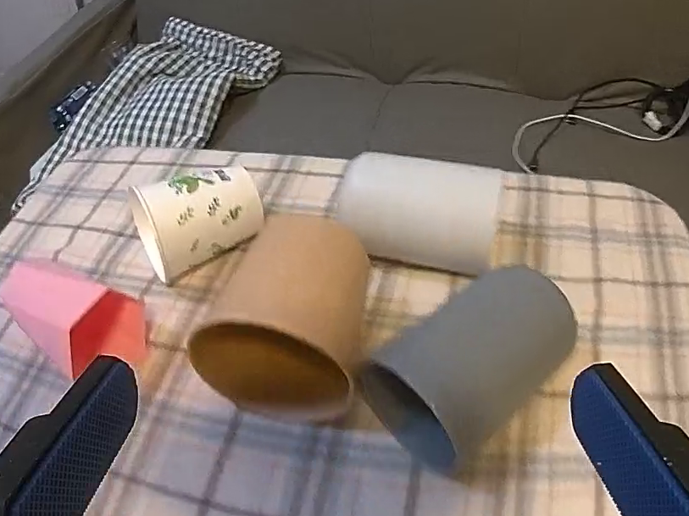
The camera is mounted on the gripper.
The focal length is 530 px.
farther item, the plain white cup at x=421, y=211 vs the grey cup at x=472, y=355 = the plain white cup
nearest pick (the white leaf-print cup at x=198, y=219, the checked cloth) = the white leaf-print cup
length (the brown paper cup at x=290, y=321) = 0.113m
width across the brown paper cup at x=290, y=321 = 0.075m
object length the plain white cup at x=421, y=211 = 0.104m
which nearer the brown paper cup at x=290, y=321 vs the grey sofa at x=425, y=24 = the brown paper cup
